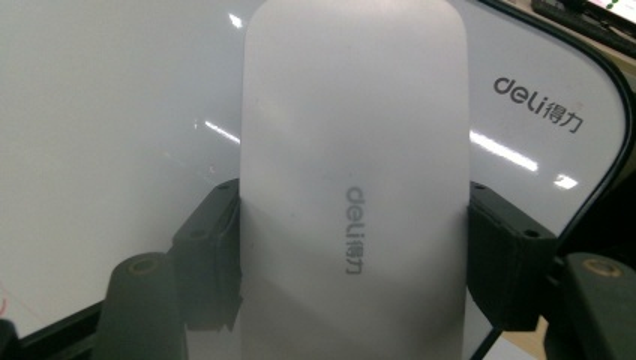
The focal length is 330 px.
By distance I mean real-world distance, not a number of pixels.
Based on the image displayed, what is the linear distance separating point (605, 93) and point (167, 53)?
0.154 m

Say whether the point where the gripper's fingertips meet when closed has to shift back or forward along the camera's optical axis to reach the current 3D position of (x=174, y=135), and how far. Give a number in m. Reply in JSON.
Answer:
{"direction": "forward", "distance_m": 0.019}

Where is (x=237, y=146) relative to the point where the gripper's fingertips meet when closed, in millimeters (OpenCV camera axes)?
(-39, -19, 13)

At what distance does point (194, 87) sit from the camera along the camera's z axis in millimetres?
128

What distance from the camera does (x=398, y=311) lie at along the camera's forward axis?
83 millimetres

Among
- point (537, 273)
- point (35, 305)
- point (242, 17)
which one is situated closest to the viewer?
point (537, 273)

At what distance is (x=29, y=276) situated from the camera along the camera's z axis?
0.148m

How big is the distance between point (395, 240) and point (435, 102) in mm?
37

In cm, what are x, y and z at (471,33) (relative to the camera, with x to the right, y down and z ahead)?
(4.9, -4.6, 10.2)

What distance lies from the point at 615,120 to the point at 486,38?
0.152 feet

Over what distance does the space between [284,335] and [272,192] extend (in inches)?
1.45

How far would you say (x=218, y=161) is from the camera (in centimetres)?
12.8

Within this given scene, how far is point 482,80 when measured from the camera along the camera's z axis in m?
0.107

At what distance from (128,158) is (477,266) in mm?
135

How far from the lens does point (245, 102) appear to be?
85 mm

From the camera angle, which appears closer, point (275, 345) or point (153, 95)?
point (275, 345)

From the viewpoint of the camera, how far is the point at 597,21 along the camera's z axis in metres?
1.156

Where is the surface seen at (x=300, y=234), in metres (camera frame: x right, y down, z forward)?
(-0.004, 0.014, 0.083)

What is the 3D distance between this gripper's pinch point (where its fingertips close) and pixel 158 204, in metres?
0.079

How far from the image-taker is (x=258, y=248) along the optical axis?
0.275ft

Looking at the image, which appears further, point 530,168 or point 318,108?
point 530,168

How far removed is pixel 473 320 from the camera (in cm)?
9.3

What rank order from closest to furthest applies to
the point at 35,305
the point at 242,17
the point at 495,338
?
the point at 495,338 → the point at 242,17 → the point at 35,305

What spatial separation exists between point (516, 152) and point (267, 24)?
87mm

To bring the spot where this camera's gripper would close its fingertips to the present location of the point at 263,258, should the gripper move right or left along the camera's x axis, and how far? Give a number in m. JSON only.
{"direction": "left", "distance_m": 0.023}

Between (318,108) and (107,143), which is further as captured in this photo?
(107,143)

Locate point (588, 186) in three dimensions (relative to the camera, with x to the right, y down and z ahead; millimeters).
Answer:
(86, 2, 102)
